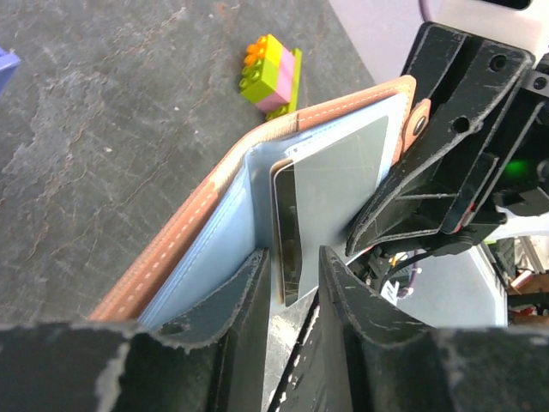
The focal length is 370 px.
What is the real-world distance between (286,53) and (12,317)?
1.051 ft

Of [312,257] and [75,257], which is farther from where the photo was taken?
[75,257]

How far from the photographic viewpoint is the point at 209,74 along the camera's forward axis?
1.130 feet

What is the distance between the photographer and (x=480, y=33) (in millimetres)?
184

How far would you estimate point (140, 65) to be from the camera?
0.958 feet

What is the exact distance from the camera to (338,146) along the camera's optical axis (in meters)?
0.127

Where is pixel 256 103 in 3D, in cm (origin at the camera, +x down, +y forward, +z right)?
(-10.3, 37.5, -1.7)

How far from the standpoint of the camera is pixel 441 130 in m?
0.171

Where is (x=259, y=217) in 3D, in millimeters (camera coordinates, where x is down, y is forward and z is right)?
(4, 125, -5)

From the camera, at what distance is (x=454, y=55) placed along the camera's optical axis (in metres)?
0.177

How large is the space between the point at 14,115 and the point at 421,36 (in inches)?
9.11

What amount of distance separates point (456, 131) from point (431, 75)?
3.3 centimetres

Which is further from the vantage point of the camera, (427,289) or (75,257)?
(427,289)

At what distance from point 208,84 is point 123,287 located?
0.911 feet

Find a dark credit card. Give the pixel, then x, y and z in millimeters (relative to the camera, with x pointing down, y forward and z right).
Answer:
(287, 236), at (11, 134, 5)

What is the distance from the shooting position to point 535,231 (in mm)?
377

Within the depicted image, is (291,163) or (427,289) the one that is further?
(427,289)

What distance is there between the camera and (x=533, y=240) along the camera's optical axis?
3.920 ft
